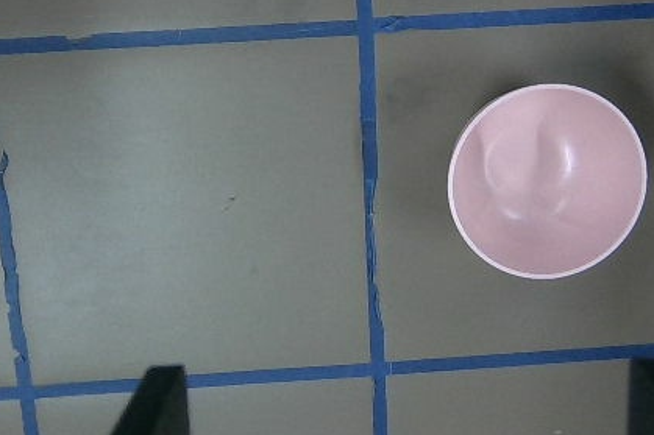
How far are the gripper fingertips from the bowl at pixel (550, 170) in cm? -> 33.9 centimetres
